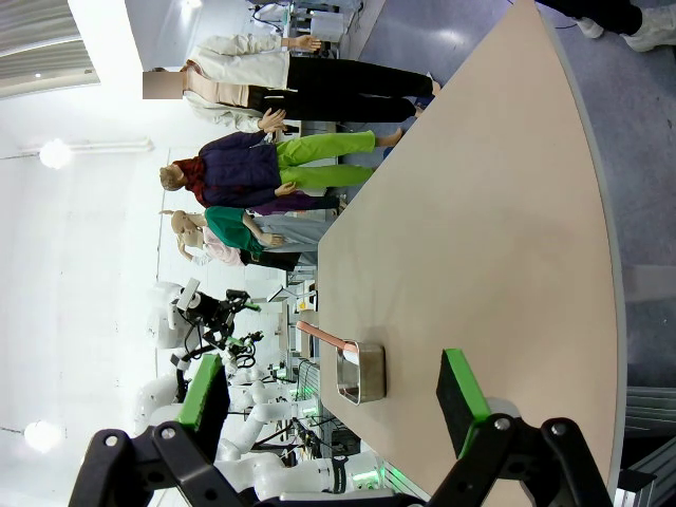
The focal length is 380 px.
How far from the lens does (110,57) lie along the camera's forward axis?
113.73 inches

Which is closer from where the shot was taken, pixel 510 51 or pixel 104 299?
pixel 510 51

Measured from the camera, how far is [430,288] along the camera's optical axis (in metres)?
0.55

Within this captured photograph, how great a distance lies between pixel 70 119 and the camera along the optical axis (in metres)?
3.86

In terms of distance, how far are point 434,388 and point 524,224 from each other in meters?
0.28

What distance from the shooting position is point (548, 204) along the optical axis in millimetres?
318

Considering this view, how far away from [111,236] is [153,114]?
1.70 m

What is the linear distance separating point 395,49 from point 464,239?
2.75 meters

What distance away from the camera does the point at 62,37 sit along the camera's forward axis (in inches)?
109.25

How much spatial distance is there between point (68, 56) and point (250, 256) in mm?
3260

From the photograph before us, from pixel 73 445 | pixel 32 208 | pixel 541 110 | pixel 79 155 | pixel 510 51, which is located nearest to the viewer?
pixel 541 110

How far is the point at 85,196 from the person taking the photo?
173.87 inches

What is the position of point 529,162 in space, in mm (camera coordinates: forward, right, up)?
(343, 191, 98)

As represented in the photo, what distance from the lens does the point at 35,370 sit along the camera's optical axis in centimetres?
375.0

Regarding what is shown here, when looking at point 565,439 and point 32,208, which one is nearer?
point 565,439

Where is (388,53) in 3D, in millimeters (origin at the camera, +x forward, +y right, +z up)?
(2841, 408, 1710)

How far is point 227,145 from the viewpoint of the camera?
8.392 feet

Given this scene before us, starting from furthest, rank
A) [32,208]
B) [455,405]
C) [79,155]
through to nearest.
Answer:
[79,155]
[32,208]
[455,405]

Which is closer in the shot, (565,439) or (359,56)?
(565,439)

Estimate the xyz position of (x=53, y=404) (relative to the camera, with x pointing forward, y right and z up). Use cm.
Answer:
(376.7, -374.1, -188.7)

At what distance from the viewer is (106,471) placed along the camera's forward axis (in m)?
0.08

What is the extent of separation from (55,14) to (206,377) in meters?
4.41

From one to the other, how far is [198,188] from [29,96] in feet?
10.41
